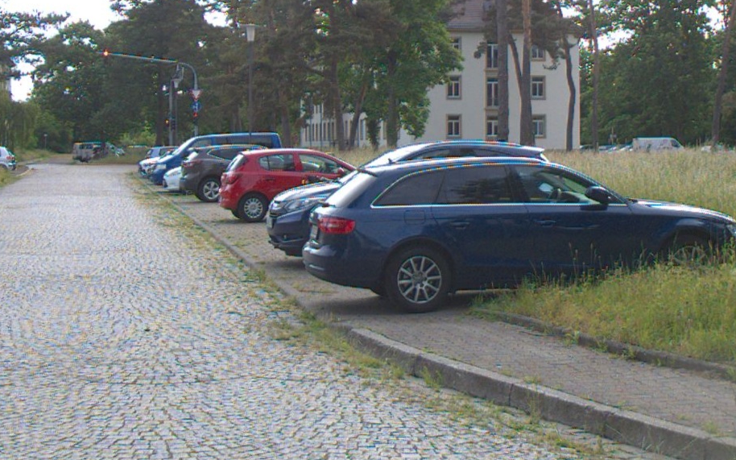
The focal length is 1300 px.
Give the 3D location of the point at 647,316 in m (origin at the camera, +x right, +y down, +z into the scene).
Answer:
(2.15, 0.63, 10.06)

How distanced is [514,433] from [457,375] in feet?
5.75

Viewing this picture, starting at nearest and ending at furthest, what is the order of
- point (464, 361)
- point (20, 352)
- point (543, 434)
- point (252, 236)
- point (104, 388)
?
point (543, 434)
point (104, 388)
point (464, 361)
point (20, 352)
point (252, 236)

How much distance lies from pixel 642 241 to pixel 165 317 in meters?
4.79

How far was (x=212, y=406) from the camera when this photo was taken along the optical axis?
8149mm

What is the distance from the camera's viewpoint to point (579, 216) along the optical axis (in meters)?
13.0

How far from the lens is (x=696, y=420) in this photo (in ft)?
24.6

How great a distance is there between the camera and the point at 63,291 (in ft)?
48.1

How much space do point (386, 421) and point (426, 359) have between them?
2.04 meters

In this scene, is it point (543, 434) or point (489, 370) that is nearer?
point (543, 434)

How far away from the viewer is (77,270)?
55.1ft

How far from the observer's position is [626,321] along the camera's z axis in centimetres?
1010

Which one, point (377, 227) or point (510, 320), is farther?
point (377, 227)

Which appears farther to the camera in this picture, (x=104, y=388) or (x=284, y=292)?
(x=284, y=292)

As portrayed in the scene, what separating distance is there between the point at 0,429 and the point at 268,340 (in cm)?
401

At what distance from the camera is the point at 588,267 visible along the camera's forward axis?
12.9 m

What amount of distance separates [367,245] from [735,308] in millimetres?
4122

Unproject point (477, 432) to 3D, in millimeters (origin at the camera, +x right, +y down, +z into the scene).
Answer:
(624, 1096, 7488)

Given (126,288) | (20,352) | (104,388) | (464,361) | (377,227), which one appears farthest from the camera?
(126,288)

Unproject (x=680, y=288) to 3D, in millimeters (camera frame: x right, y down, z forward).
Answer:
(2506, 450, 10468)

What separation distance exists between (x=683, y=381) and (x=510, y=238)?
437 centimetres

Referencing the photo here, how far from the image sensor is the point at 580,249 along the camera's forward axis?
12979 millimetres

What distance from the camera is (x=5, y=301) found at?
1376 cm
